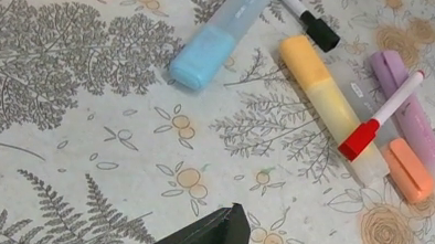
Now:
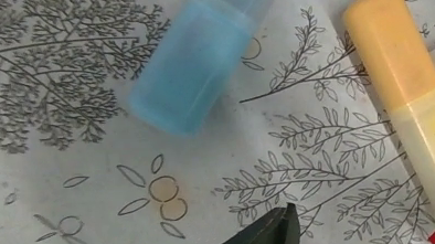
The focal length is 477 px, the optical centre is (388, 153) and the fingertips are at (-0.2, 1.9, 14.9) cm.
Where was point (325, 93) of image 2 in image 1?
[270, 86]
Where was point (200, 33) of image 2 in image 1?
[211, 39]
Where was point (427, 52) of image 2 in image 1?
[323, 64]
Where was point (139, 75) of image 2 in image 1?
[169, 65]
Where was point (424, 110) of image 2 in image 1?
[325, 86]
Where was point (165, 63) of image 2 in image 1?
[194, 48]
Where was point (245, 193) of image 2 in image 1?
[228, 129]
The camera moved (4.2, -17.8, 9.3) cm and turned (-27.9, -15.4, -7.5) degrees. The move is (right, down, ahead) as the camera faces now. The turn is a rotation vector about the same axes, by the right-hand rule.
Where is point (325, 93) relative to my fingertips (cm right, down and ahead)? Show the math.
Same point in image 1: (270, 86)
Lens distortion: small
With the camera's turn undone = (270, 86) rotated by (27.9, 15.4, 7.5) degrees = (421, -196)
Disparity in y = -196 − 93 = -289 px
Pixels from centre = -196 − 153 = -349 px
Depth = (focal length × move down − pixels from centre × move ahead) / disparity = (477 × (-17.8) − (-349) × 9.3) / (-289) = (-8490.6 − (-3245.7)) / (-289) = -5244.9 / (-289) = 18.1 cm
Right of the camera = (x − centre x) × depth / focal length = (325 − 388) × 18.1 / 477 = -2.4 cm
Down from the camera = (y − centre y) × depth / focal length = (93 − 153) × 18.1 / 477 = -2.3 cm
From the fingertips = (right, down, depth) − fingertips = (-2.4, -2.3, 18.1) − (-0.2, 1.9, 14.9) = (-2.2, -4.2, 3.2) cm
Between the fingers? no
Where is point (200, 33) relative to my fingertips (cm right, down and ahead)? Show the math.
Same point in image 1: (211, 39)
Lens distortion: small
With the camera's turn undone = (211, 39) rotated by (27.9, 15.4, 7.5) degrees = (356, -268)
Disparity in y = -268 − 33 = -301 px
Pixels from centre = -268 − 153 = -421 px
Depth = (focal length × move down − pixels from centre × move ahead) / disparity = (477 × (-17.8) − (-421) × 9.3) / (-301) = (-8490.6 − (-3915.3)) / (-301) = -4575.3 / (-301) = 15.2 cm
Right of the camera = (x − centre x) × depth / focal length = (200 − 388) × 15.2 / 477 = -6.0 cm
Down from the camera = (y − centre y) × depth / focal length = (33 − 153) × 15.2 / 477 = -3.8 cm
From the fingertips = (right, down, depth) − fingertips = (-6.0, -3.8, 15.2) − (-0.2, 1.9, 14.9) = (-5.8, -5.7, 0.3) cm
Between the fingers? no
